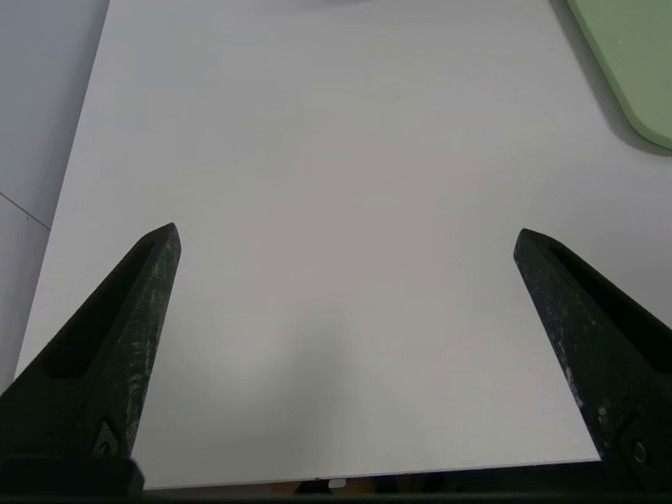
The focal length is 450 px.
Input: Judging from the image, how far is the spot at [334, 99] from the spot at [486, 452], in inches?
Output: Roughly 10.6 inches in a straight line.
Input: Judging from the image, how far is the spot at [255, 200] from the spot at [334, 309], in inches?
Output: Roughly 4.0 inches in a straight line.
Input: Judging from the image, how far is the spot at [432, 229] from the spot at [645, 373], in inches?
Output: Roughly 8.7 inches in a straight line.
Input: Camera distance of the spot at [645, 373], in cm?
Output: Maybe 7.8 centimetres.
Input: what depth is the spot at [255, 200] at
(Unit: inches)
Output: Somewhere near 12.7 inches.
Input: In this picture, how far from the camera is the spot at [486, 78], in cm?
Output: 35.1 centimetres, roughly.
